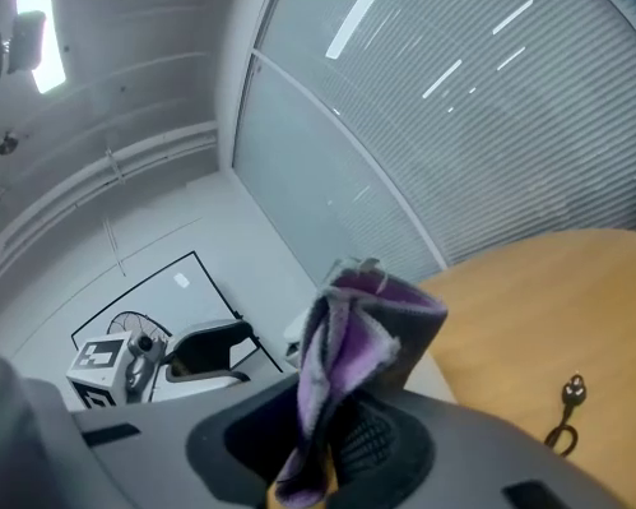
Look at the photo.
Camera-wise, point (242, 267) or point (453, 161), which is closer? Point (453, 161).
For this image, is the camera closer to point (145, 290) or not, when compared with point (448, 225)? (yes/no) No.
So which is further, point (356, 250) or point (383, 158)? Point (356, 250).
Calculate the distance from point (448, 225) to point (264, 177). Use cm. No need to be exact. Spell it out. One hundred thirty-three centimetres.
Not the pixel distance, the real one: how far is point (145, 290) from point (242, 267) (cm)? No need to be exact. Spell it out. Eighty-one centimetres.
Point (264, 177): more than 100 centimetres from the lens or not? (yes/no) Yes.
